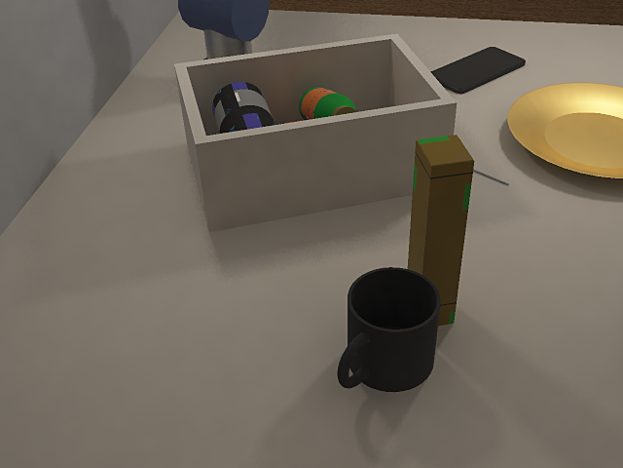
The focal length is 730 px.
Q1. What's the range from the camera to the plate at column 604, row 130?
Options: 99.8 cm | 9.5 cm | 20.8 cm | 45.5 cm
A1. 99.8 cm

Q2. How far does the phone at column 477, row 69 lie from the point of view of this shot?
Options: 237.7 cm | 495.3 cm | 114.1 cm | 54.8 cm
A2. 114.1 cm

Q3. Could you check which is nearer to the camera, the mug at column 386, row 348 or the spot at pixel column 380, row 32?
Options: the mug at column 386, row 348 | the spot at pixel column 380, row 32
A3. the mug at column 386, row 348

Q4. In this picture, how far from the camera is the spot at pixel column 451, row 138?
Options: 44.3 cm | 63.5 cm
A4. 63.5 cm

Q5. From the camera, how far is the box at column 440, row 215?
Options: 63.9 cm | 43.3 cm
A5. 63.9 cm

Q6. In terms of distance from the camera, does the spot at pixel column 364, row 151 exceed the spot at pixel column 382, row 384?
Options: Yes | No
A6. Yes

